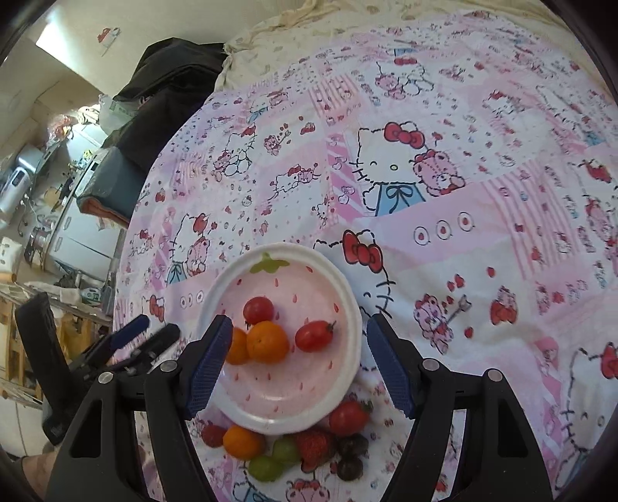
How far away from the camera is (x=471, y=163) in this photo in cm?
18.0

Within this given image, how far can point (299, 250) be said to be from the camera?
0.24 m

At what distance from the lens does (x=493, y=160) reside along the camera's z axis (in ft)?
0.54

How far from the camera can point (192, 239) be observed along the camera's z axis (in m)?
0.35

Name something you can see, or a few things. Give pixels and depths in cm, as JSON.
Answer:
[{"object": "plate", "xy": [350, 305], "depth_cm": 19.7}, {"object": "bed", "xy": [483, 193], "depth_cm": 16.4}]

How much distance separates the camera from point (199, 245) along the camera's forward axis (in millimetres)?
329

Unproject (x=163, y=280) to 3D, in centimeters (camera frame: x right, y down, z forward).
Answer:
(-22.1, 3.9, 34.2)

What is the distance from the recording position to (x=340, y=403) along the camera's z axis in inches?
6.58

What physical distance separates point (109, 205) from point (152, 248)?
207 mm

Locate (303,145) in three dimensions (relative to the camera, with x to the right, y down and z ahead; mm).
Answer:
(6, -163, 323)

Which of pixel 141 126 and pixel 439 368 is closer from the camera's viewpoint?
pixel 439 368

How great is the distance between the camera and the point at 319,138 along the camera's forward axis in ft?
1.02

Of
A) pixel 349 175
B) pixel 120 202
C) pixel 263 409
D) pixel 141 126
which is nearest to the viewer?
pixel 263 409

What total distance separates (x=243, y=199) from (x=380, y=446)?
345mm

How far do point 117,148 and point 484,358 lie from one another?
0.80 m

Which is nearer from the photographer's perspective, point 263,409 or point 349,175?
point 263,409

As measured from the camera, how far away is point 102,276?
1839 mm

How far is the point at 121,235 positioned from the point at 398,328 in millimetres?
2813
